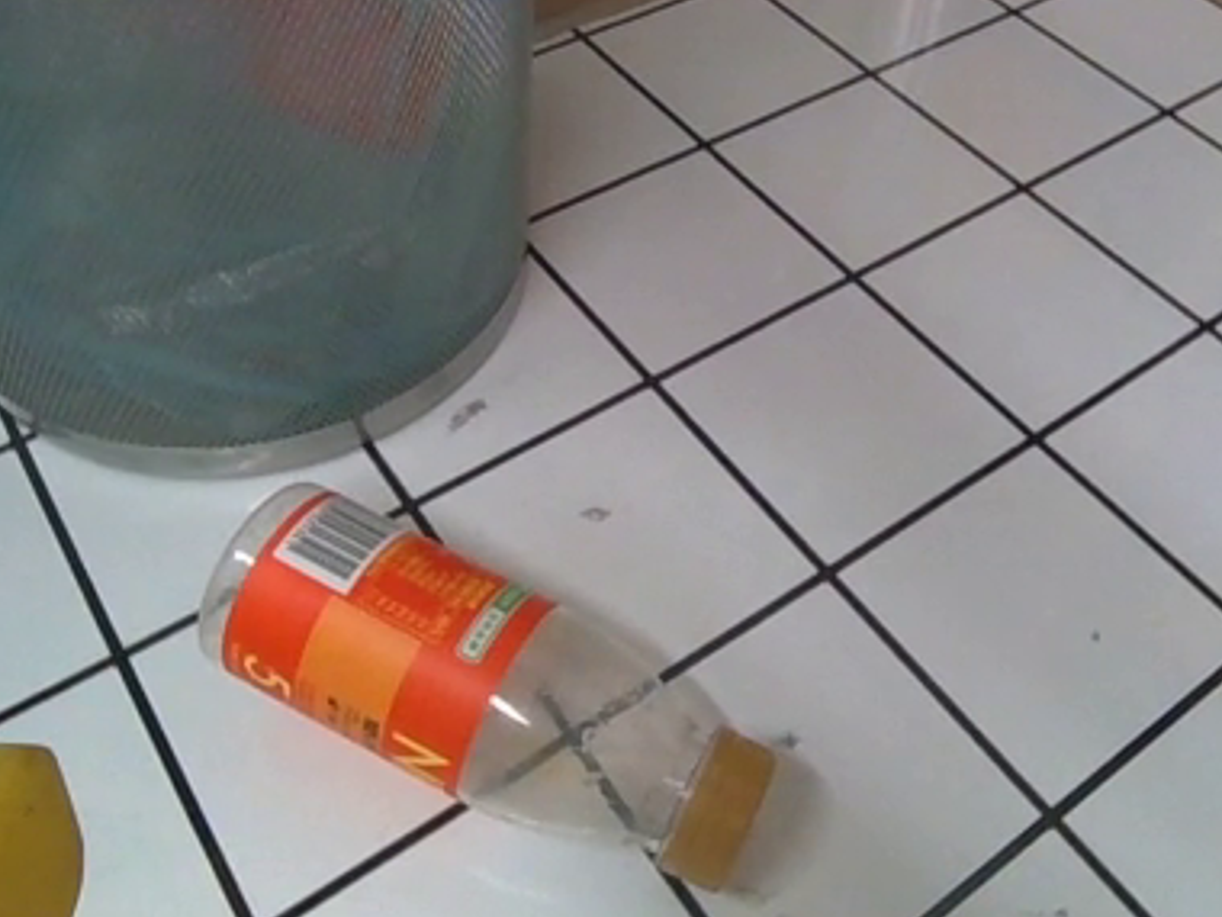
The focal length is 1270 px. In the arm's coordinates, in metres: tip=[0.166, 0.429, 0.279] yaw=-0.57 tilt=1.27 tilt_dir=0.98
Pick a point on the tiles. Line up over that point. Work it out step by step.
Tiles: at (1017, 384)
Spot straight below the gripper: below the picture
Gap right in the picture ≈ 0.144 m
Gap up in the picture ≈ 0.286 m
Picture right, in the arm's axes = (cos(yaw), sin(yaw)) = (cos(-0.57), sin(-0.57)) = (0.842, -0.540)
Picture up, in the arm's axes = (-sin(yaw), cos(yaw)) = (0.540, 0.842)
Move = gap right × picture right + gap up × picture up = 0.144 × (0.842, -0.540) + 0.286 × (0.540, 0.842) = (0.276, 0.163) m
New position = tip + move = (0.166, 0.429) + (0.276, 0.163) = (0.442, 0.592) m
Distance to move = √(0.276² + 0.163²) = 0.321 m
Lined up before the move (within 0.02 m)? 0.321 ≥ 0.02, so no
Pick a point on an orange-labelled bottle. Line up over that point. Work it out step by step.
Orange-labelled bottle: at (471, 680)
Spot straight below the gripper: below the picture
Gap right in the picture ≈ -0.043 m
Gap up in the picture ≈ 0.129 m
Picture right, in the arm's axes = (cos(yaw), sin(yaw)) = (cos(-0.57), sin(-0.57)) = (0.842, -0.540)
Picture up, in the arm's axes = (-sin(yaw), cos(yaw)) = (0.540, 0.842)
Move = gap right × picture right + gap up × picture up = -0.043 × (0.842, -0.540) + 0.129 × (0.540, 0.842) = (0.033, 0.132) m
New position = tip + move = (0.166, 0.429) + (0.033, 0.132) = (0.199, 0.561) m
Distance to move = √(0.033² + 0.132²) = 0.136 m
Lined up before the move (within 0.02 m)? 0.136 ≥ 0.02, so no
